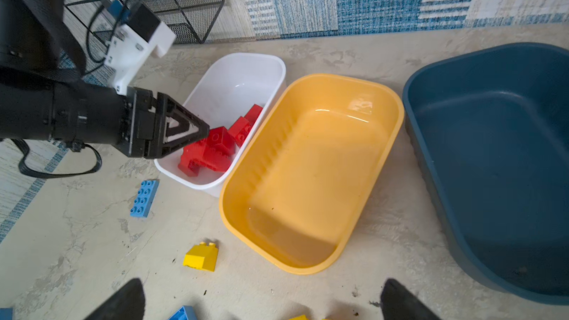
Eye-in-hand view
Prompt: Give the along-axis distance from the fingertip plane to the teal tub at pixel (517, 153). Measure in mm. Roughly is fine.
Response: About 185 mm

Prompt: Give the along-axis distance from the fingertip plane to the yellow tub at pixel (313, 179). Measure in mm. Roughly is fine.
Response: About 235 mm

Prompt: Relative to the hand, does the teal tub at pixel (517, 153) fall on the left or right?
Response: Right

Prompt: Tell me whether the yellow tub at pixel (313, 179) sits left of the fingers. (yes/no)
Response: No

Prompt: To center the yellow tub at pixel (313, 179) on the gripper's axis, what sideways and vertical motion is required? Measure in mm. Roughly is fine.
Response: 76 mm right, 90 mm down

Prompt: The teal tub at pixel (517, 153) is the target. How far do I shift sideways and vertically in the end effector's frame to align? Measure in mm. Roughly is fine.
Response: 295 mm right, 30 mm down

